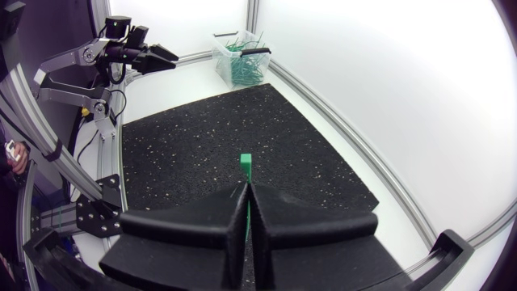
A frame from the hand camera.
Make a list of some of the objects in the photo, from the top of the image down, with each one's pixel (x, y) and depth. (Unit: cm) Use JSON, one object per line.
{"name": "clear plastic bin", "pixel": [241, 58], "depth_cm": 59.5}
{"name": "black speckled mat", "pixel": [182, 155], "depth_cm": 46.6}

